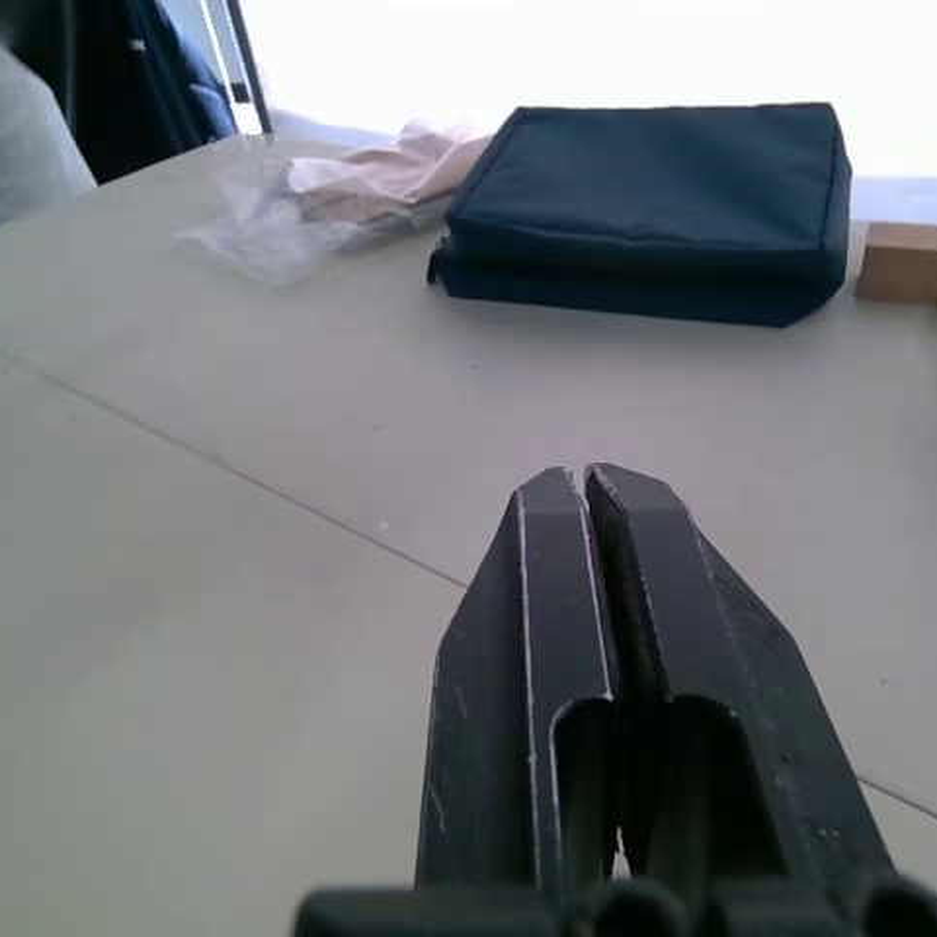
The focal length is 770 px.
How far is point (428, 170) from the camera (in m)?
0.589
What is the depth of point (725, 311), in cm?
44.1
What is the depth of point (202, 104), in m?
0.972
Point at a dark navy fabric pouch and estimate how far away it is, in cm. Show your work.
Location: (662, 205)
Endpoints: (448, 215), (850, 215)
Size in pixels = 850 - 448 = 402 px
Actual size ≈ 23.1 cm
Distance from the camera = focal length · actual size / size in pixels = 770 · 23.1 / 402 = 44.2 cm
